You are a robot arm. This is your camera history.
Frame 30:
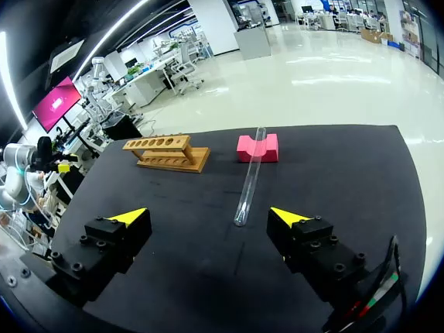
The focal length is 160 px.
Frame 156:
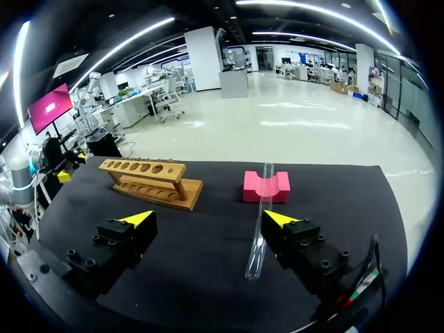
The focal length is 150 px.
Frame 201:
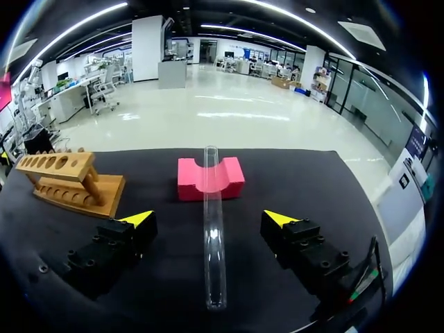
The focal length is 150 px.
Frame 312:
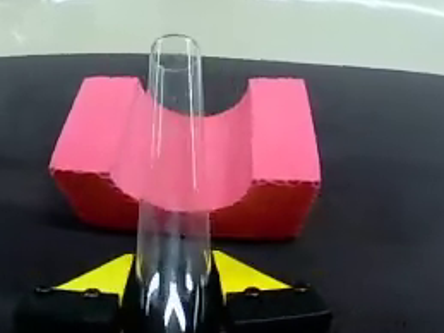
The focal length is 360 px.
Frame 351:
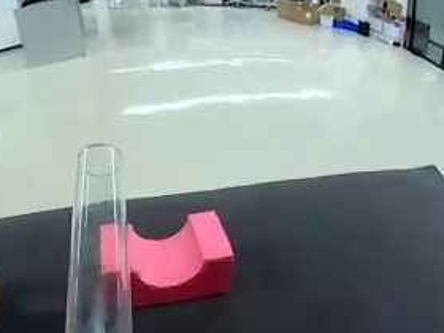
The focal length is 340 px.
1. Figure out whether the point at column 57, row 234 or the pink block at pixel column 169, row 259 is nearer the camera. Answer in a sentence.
The closer one is the pink block at pixel column 169, row 259.
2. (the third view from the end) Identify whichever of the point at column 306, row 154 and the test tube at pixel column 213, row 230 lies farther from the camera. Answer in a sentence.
The point at column 306, row 154 is more distant.
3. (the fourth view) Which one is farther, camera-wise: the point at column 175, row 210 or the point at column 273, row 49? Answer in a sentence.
I think the point at column 273, row 49.
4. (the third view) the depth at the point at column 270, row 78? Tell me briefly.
524.3 centimeters, roughly.
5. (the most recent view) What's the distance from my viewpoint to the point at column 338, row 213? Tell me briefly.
Maybe 30.1 centimeters.
